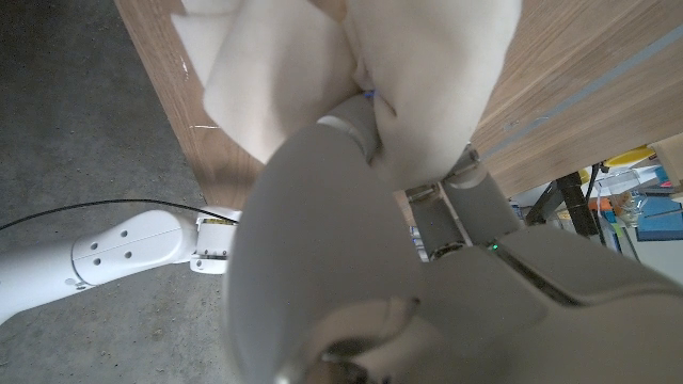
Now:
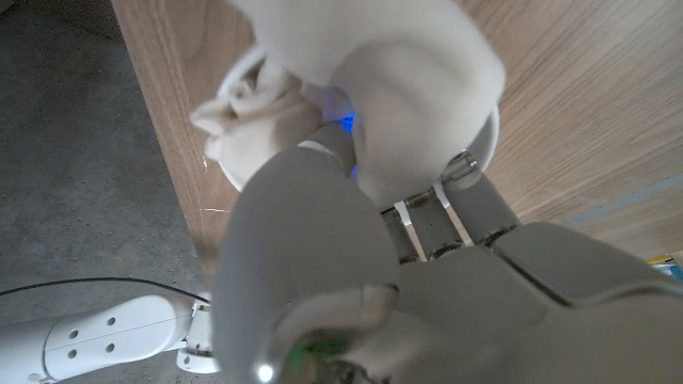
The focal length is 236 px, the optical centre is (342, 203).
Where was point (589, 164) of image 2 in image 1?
[570, 33]
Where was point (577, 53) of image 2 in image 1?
out of view
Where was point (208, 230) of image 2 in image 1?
[203, 154]
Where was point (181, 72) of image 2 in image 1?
out of view
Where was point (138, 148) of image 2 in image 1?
[117, 93]
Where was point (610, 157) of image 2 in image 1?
[591, 20]
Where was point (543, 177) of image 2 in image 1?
[524, 54]
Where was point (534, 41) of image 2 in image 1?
out of view
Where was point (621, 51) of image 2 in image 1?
out of view
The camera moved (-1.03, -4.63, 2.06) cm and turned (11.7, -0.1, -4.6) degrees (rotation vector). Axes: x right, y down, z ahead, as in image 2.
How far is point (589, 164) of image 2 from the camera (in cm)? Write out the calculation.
Same point in image 1: (570, 33)
Lens distortion: small, but non-square pixels can throw off triangulation
Estimated depth ≈ 21.8 cm
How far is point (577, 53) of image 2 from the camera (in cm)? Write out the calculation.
Same point in image 1: out of view, so can't triangulate
Estimated depth ≈ 13.8 cm
